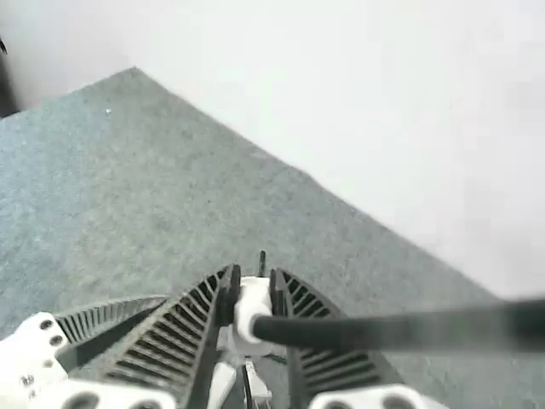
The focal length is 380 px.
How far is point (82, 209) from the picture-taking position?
464 millimetres

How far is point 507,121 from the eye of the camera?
342mm

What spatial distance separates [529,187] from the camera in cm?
36.1

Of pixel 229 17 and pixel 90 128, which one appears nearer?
pixel 229 17

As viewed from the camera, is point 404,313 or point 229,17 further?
point 229,17

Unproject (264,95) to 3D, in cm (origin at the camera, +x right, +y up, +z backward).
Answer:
(-2.2, 14.7, -51.3)

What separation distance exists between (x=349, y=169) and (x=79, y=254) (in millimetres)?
330

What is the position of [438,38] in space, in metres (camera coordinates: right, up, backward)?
(0.140, 0.147, -0.342)

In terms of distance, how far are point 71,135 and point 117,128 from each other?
6.1 centimetres

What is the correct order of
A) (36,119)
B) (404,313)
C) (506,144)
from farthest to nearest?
(36,119) > (404,313) > (506,144)

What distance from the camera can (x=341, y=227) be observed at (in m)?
0.486

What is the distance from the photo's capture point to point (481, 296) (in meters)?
0.440

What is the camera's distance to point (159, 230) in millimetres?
455

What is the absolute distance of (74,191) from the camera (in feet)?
1.577

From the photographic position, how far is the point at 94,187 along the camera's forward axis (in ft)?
1.602

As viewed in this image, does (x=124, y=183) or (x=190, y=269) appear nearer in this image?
(x=190, y=269)

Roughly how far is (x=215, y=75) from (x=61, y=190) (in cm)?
25.6

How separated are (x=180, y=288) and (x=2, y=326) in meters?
0.167

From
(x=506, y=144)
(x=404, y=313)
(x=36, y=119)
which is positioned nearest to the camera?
(x=506, y=144)

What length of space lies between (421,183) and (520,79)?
144 mm

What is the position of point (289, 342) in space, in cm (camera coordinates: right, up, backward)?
(0.2, -3.2, -9.1)

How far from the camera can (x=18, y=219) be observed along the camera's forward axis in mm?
445

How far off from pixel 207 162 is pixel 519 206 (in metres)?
0.378
